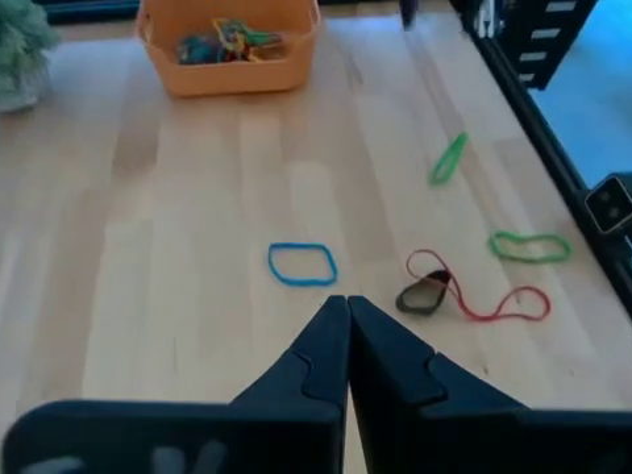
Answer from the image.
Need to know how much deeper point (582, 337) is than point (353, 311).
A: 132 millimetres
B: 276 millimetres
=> B
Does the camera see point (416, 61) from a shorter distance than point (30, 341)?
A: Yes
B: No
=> B
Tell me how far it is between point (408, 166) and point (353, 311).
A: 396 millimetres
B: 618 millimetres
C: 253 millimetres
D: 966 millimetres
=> A
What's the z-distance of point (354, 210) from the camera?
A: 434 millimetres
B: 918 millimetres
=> A
